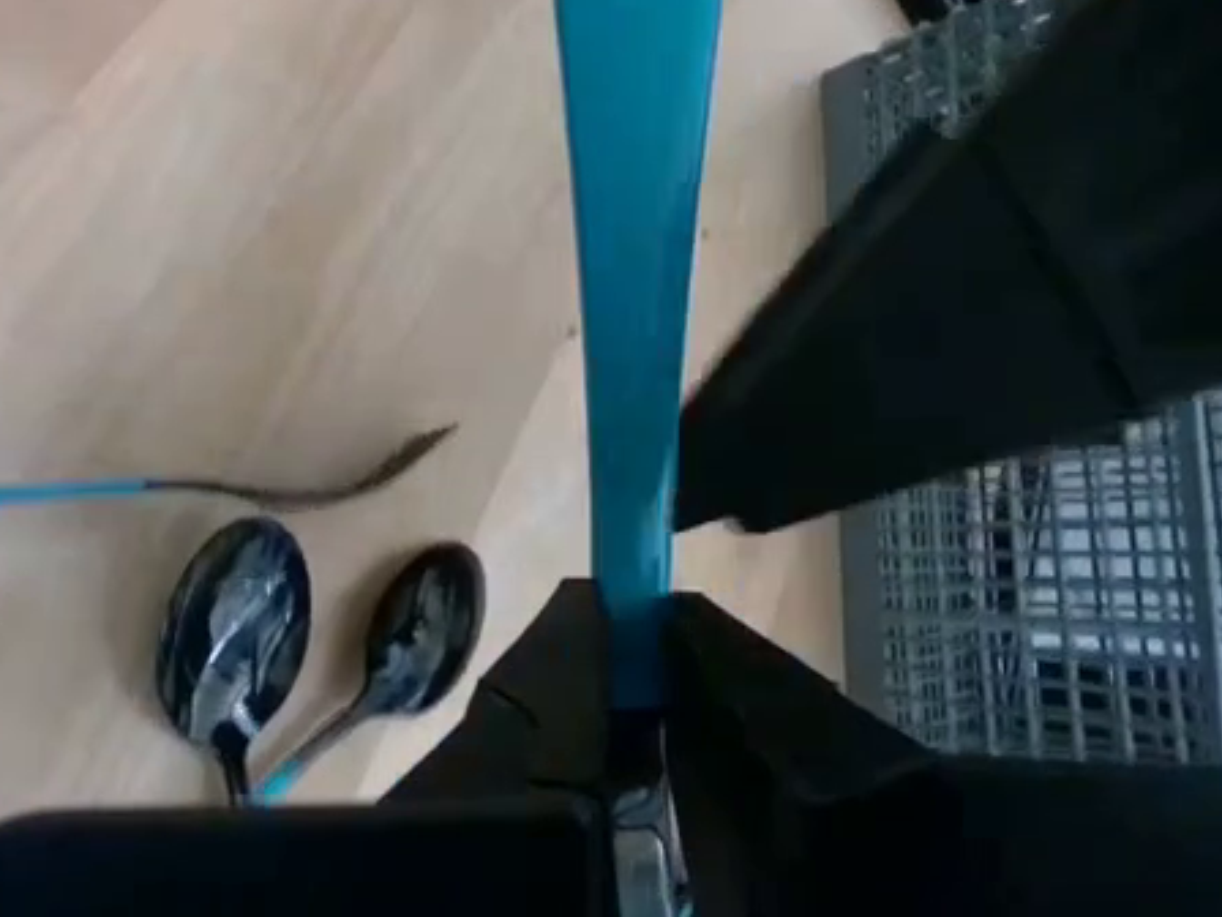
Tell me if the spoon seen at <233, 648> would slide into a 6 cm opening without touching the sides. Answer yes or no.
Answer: Yes
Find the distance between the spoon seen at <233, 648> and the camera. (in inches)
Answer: 7.1 in
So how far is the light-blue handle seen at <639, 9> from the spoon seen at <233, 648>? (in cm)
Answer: 15.0 cm
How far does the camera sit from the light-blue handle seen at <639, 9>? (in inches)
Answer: 2.8 in
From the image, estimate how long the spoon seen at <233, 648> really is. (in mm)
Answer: 49 mm
